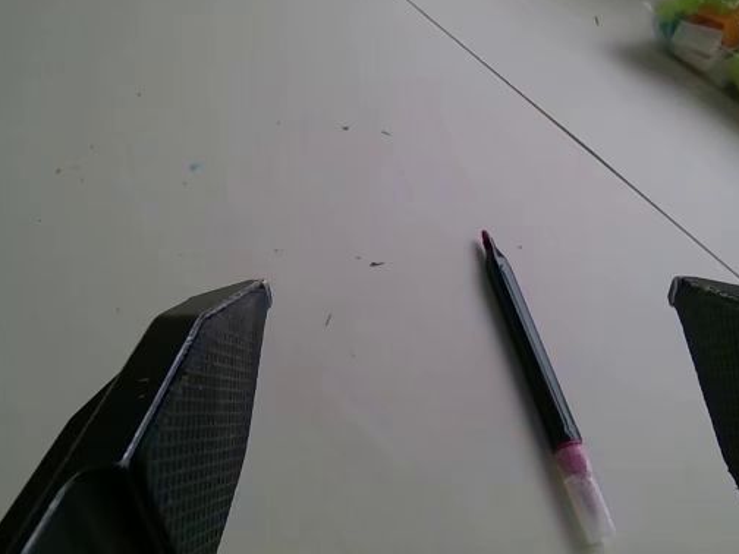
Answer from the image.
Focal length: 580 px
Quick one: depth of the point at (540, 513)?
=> about 7.8 inches
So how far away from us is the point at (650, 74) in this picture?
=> about 16.0 inches
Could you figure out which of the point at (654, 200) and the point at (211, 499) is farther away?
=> the point at (654, 200)
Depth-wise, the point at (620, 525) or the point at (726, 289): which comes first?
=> the point at (726, 289)
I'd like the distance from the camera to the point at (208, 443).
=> about 2.9 inches
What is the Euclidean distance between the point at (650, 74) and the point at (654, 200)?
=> about 5.2 inches
